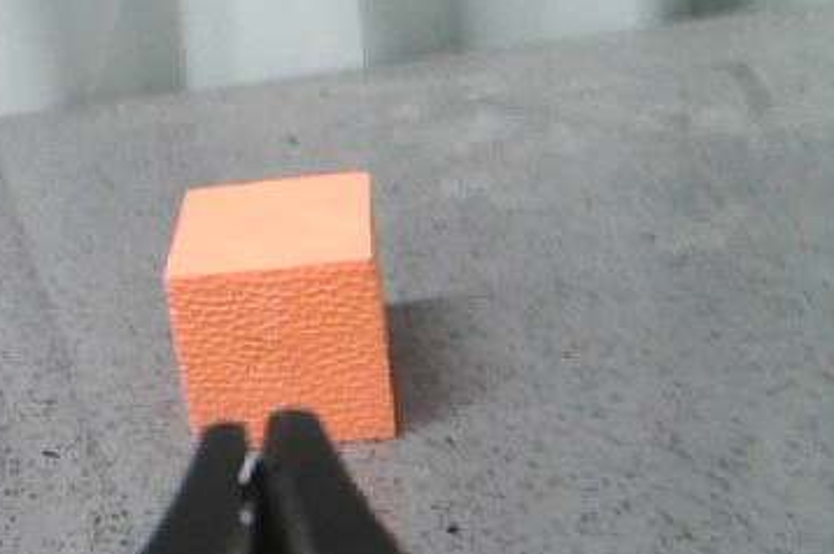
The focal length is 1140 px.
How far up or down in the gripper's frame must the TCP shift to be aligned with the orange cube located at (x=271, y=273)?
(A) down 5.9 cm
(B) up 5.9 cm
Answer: (A)
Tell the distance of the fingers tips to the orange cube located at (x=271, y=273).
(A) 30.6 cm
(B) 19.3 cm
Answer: (B)
